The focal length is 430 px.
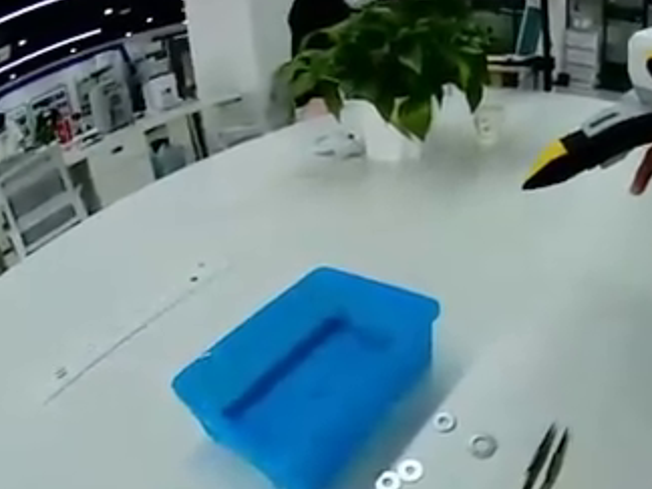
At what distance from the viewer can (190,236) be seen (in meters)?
0.640

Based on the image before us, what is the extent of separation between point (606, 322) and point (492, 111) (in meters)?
0.590

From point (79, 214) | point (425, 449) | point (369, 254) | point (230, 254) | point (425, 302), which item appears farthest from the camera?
point (79, 214)

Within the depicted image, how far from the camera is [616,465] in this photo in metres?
0.190

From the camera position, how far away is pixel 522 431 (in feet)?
0.774

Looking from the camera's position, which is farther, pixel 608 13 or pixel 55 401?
pixel 608 13

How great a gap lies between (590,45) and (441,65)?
19.250 feet

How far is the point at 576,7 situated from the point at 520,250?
244.87 inches

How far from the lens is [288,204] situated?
67.1 centimetres

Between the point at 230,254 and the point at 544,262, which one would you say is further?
the point at 230,254

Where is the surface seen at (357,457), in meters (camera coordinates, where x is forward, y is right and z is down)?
(0.248, 0.016, 0.135)

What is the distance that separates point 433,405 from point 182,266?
15.58 inches

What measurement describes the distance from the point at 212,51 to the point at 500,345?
137.33 inches

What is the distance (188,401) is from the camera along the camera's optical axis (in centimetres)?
25.3

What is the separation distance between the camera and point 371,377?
24.4 cm

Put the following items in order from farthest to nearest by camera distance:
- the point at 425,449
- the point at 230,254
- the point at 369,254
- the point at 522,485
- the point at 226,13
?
the point at 226,13 → the point at 230,254 → the point at 369,254 → the point at 425,449 → the point at 522,485

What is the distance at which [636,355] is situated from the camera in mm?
267

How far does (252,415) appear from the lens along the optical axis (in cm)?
29.6

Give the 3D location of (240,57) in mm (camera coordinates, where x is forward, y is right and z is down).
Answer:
(2982, -696, -1426)

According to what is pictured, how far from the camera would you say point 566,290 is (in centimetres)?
36.0

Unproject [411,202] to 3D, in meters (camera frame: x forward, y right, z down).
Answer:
(0.599, 0.120, -0.062)

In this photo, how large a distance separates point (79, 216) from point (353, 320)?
2424mm

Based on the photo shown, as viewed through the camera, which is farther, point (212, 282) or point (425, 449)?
point (212, 282)
